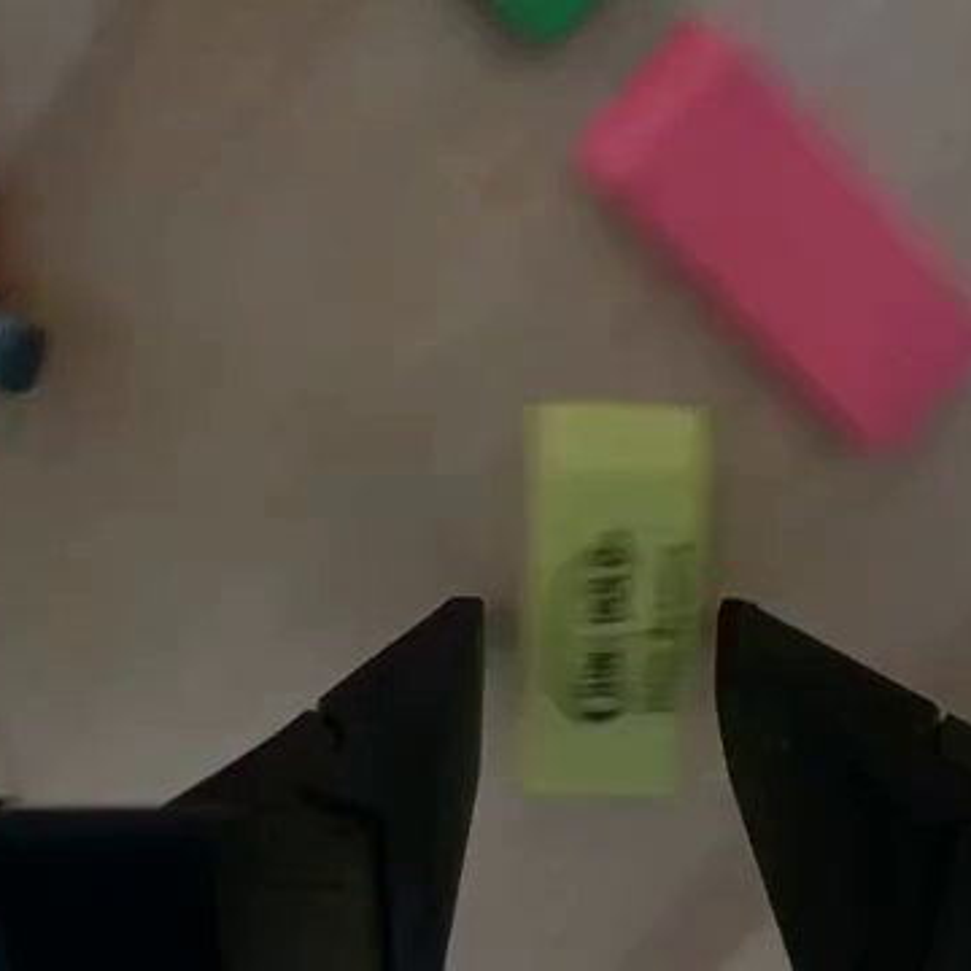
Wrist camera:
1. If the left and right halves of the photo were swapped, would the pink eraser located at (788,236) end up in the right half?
No
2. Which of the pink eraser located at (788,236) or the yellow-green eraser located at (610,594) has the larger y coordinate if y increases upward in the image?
The pink eraser
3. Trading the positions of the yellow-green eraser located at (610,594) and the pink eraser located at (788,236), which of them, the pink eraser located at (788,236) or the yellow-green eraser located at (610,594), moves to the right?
The yellow-green eraser
